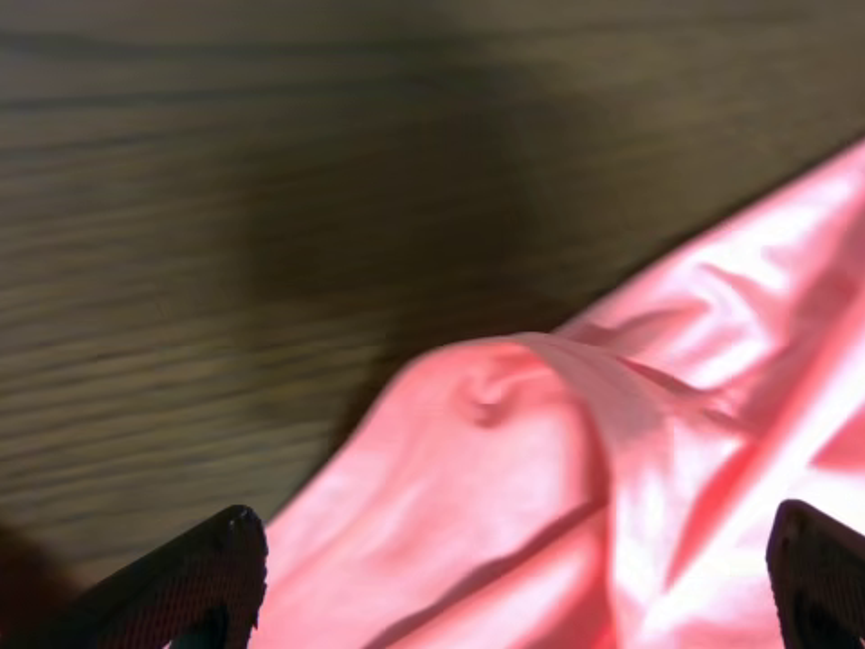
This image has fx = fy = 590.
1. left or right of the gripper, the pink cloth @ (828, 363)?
right
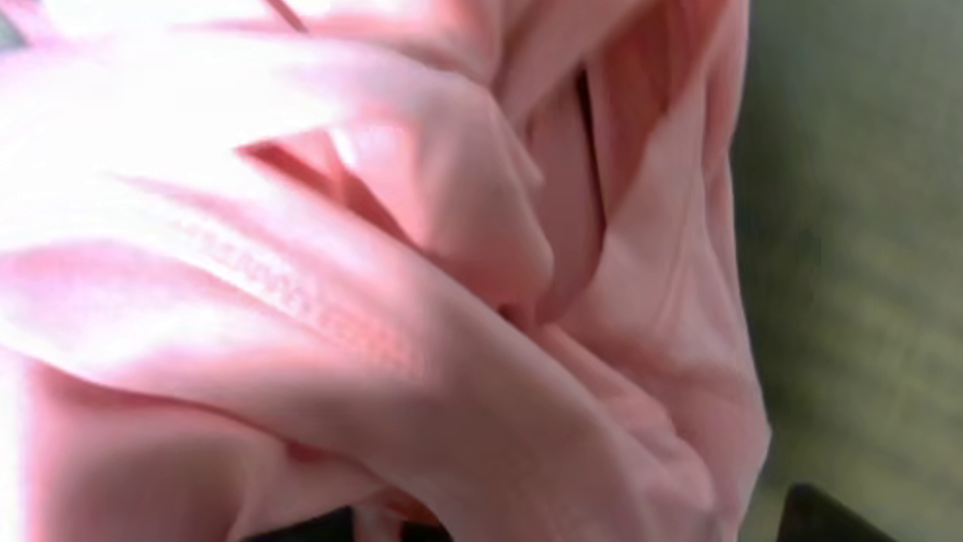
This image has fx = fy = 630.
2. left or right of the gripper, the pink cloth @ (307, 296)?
left
